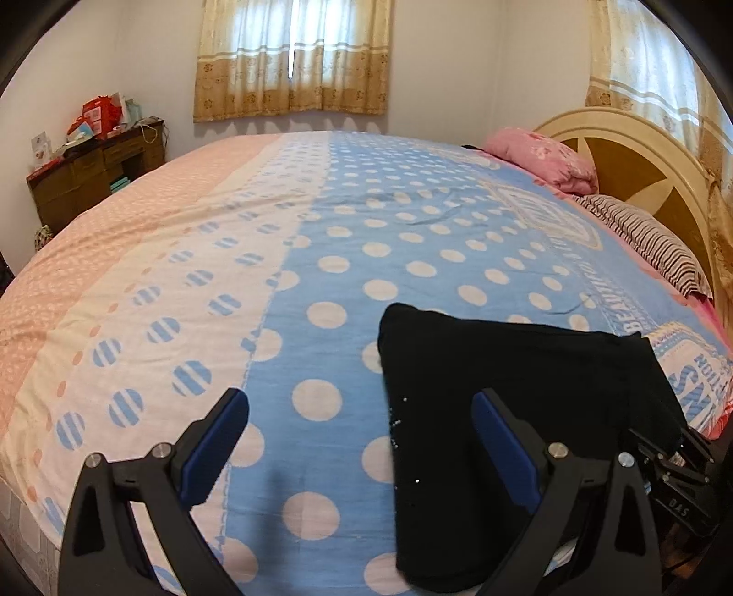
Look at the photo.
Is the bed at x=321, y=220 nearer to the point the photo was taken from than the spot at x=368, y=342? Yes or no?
No.
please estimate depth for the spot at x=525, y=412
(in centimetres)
15.0
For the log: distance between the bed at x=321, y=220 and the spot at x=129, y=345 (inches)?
10.4
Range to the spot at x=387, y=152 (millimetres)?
794
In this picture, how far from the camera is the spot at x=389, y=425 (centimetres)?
16.3
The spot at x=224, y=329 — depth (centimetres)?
19.7
